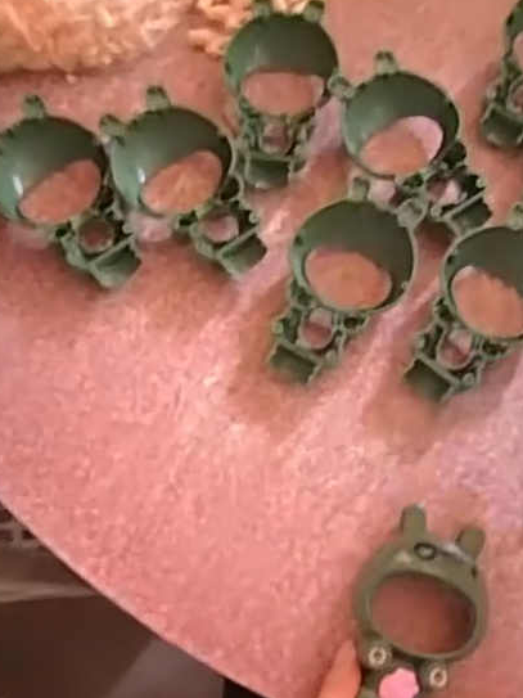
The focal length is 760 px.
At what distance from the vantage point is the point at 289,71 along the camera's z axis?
43.0 cm

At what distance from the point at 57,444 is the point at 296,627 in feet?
0.47

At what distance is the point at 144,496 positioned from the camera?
14.18 inches

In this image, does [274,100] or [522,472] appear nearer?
[522,472]

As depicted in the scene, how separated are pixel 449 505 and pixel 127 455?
0.509 ft

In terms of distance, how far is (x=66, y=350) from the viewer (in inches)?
15.23

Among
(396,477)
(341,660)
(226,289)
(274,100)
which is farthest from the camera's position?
(274,100)

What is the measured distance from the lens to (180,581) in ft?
1.14

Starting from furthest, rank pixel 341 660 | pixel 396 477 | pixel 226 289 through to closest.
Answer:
1. pixel 226 289
2. pixel 396 477
3. pixel 341 660

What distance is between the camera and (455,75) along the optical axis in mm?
426

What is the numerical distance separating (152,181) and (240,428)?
0.14 meters

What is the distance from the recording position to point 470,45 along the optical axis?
438 mm

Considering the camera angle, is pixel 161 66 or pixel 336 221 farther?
pixel 161 66

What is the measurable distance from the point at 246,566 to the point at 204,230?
173mm

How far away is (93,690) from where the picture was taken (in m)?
1.08

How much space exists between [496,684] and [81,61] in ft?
1.26

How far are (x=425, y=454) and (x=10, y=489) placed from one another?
0.646ft

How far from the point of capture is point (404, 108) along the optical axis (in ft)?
1.33

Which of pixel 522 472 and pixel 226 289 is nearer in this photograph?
pixel 522 472

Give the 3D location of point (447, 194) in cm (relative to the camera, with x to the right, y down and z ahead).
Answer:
(9.9, -8.1, 40.1)

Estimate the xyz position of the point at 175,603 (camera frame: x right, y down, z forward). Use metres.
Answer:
(-0.039, 0.116, 0.343)

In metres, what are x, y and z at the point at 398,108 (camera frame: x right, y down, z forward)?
(0.073, -0.126, 0.406)

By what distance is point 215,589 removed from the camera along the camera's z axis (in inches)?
13.59
